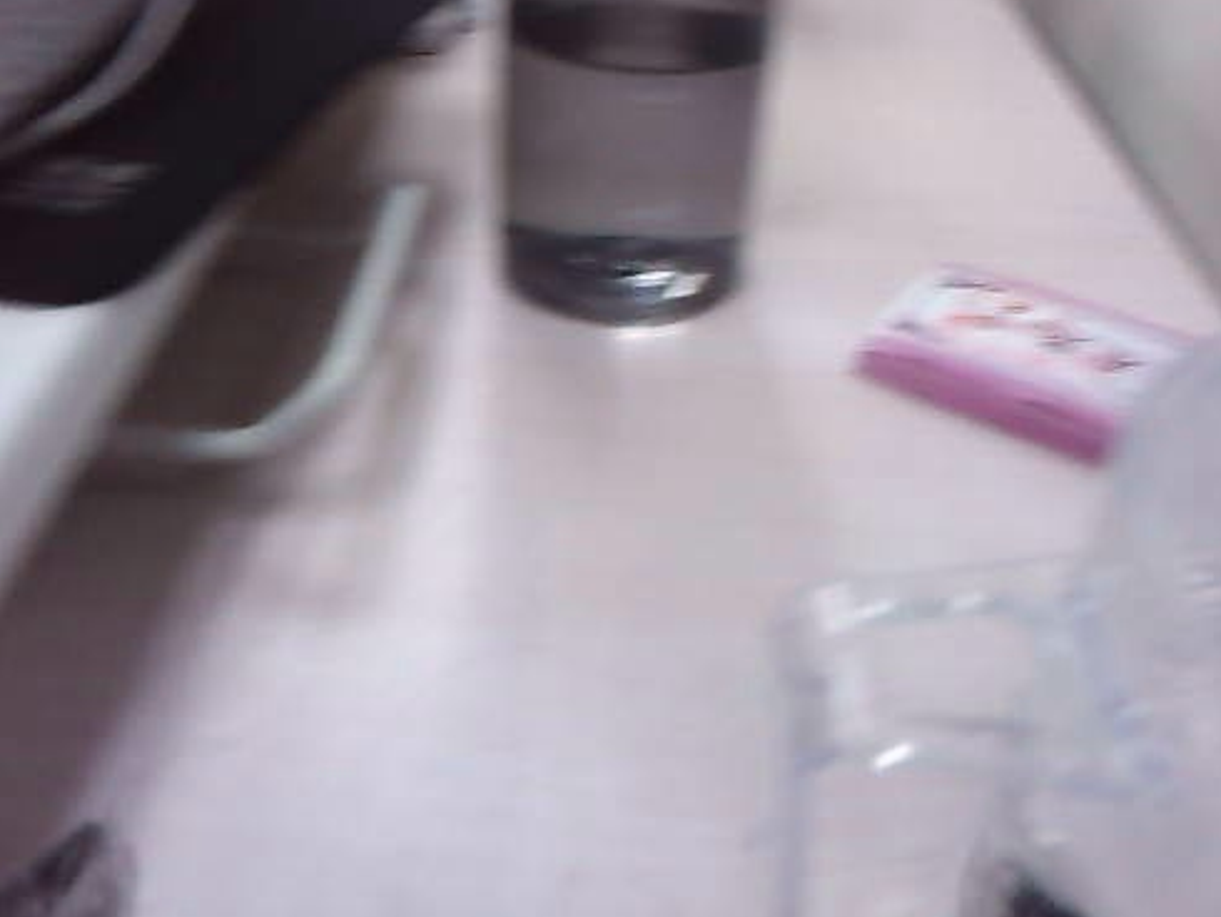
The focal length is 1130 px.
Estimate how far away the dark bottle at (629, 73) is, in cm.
27.1
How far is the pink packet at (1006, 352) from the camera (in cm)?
26.7
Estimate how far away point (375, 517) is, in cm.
23.1
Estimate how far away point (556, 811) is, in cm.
18.0
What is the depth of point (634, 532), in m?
0.232
